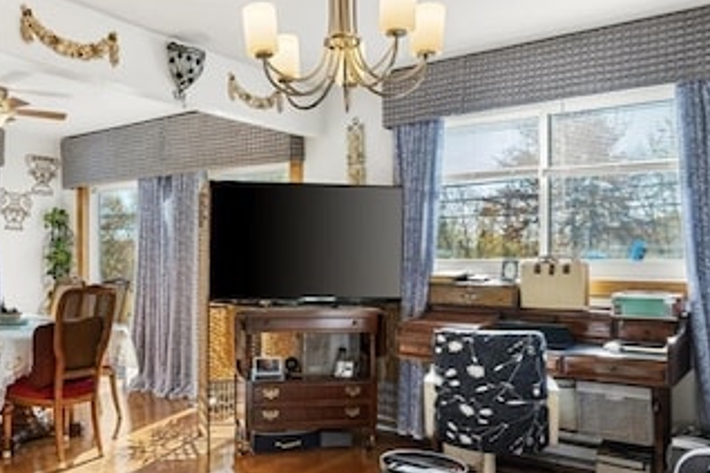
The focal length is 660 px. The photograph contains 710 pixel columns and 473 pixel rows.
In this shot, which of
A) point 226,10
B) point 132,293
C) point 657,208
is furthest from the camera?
point 132,293

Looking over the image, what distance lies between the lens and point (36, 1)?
2.78 metres

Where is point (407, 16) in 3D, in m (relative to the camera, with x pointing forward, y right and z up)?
(2.01, 0.14, 0.64)

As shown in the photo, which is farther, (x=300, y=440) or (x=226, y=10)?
(x=300, y=440)

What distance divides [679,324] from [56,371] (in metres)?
3.30

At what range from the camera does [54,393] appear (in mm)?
3586

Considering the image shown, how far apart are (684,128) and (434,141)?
1.31m

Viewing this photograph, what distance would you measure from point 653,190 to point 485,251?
3.15ft

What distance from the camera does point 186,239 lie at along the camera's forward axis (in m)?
5.53

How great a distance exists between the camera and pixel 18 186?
6.10 m

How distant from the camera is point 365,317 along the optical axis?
165 inches

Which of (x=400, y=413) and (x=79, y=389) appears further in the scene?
(x=400, y=413)

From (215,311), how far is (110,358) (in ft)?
3.07

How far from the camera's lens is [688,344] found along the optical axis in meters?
3.71

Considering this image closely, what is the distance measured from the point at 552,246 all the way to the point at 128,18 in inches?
108

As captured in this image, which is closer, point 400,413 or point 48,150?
point 400,413

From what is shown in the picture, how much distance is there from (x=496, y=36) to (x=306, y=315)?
1944 millimetres

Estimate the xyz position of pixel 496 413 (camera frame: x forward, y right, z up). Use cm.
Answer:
(312, 61, -80)

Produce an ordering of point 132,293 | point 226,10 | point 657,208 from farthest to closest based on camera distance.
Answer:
point 132,293 → point 657,208 → point 226,10

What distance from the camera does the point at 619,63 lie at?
12.6 ft

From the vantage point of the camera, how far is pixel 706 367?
11.9 feet

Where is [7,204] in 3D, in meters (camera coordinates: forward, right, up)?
(6.00, -3.41, 0.32)

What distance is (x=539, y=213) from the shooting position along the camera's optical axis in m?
4.23
